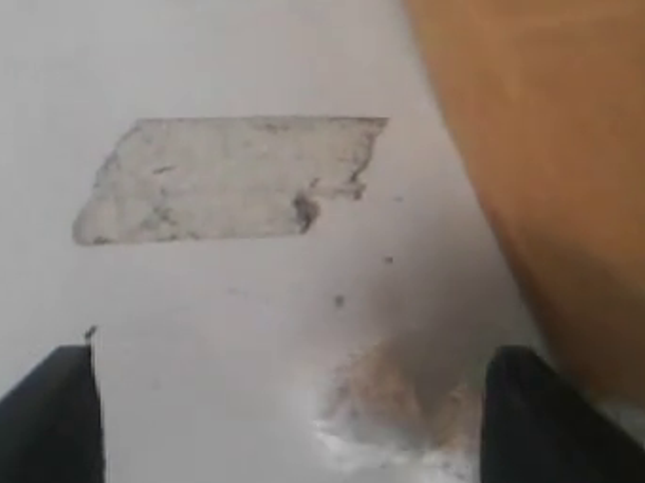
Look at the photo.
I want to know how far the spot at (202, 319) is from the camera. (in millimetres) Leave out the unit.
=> 151
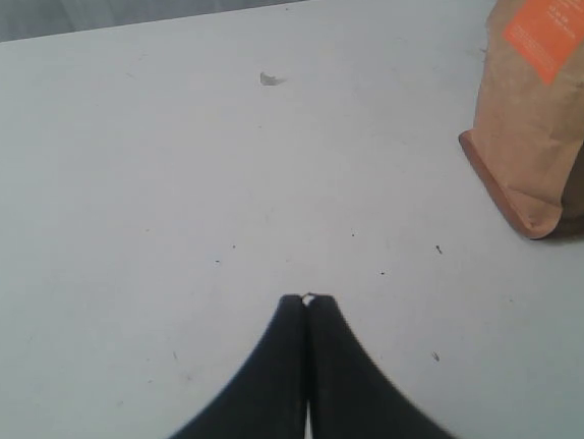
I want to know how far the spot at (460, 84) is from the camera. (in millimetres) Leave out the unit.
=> 465
